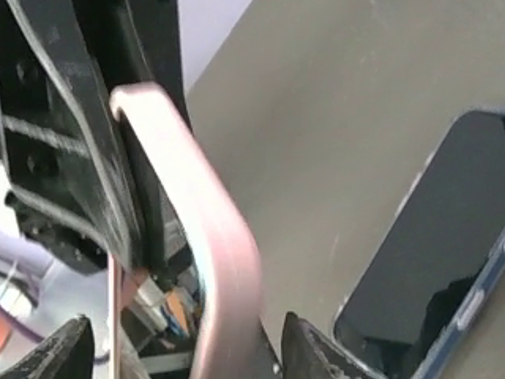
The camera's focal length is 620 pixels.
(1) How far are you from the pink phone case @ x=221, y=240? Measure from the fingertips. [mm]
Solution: approx. 43 mm
